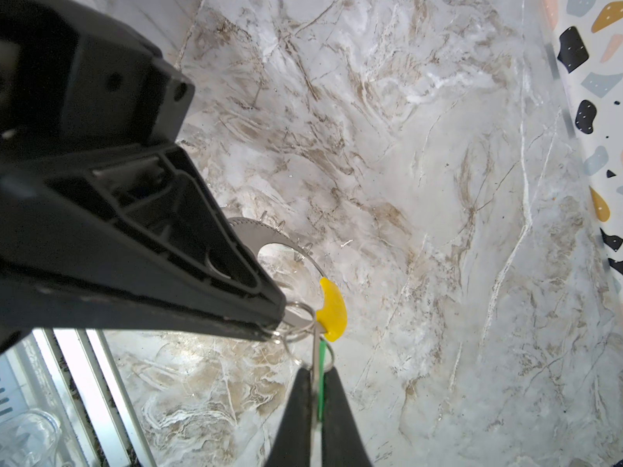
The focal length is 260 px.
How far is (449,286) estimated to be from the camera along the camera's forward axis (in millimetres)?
375

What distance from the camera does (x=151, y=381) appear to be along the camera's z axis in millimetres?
317

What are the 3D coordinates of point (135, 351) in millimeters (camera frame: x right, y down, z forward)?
(-207, 130, 314)

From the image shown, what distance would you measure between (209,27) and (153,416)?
17.53 inches

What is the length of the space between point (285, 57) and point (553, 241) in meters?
0.475

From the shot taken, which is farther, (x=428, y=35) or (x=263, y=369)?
(x=428, y=35)

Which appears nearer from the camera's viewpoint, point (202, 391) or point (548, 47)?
point (202, 391)

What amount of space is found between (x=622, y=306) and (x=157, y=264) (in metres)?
0.672

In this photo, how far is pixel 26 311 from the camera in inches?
2.88

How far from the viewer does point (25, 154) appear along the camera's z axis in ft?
0.206

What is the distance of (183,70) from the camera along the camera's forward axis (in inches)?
12.45

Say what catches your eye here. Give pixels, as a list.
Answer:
- yellow sleeve (331, 308)
- grey dotted keyring (257, 236)

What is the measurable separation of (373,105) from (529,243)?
31.0 centimetres

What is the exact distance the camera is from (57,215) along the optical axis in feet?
0.203

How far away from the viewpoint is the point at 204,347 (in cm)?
32.6

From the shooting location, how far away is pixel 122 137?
9.4 cm

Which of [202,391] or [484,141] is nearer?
[202,391]

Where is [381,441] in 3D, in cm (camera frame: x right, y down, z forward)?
(9.7, 27.1, 36.3)
